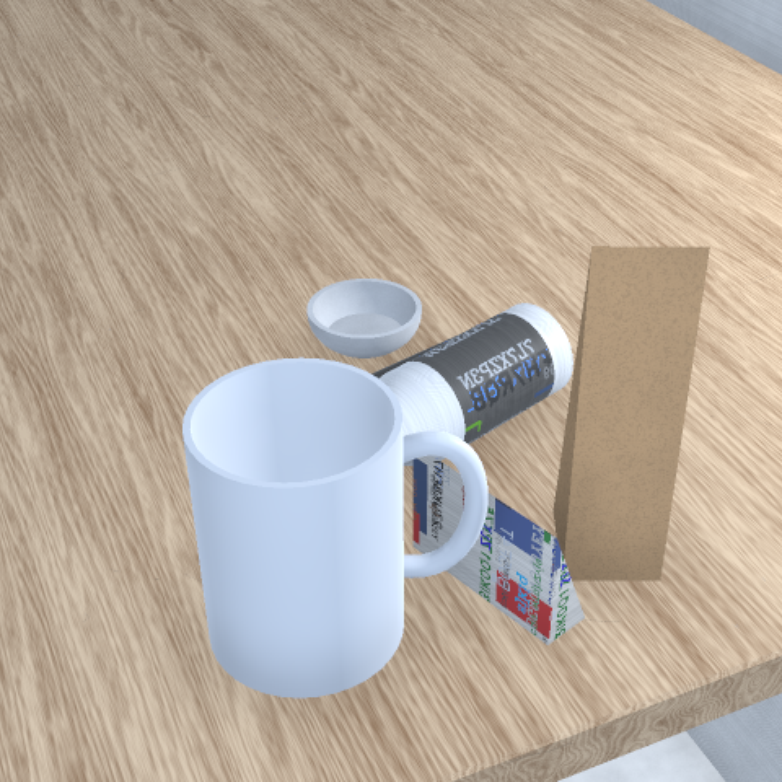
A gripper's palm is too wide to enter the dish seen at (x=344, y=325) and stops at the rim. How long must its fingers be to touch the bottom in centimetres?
About 1.8 cm
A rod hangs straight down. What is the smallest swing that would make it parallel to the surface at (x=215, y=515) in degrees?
About 0 degrees
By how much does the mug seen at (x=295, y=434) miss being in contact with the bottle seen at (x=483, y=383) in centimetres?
About 3.7 cm
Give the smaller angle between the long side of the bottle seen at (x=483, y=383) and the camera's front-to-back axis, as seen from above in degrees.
About 48 degrees
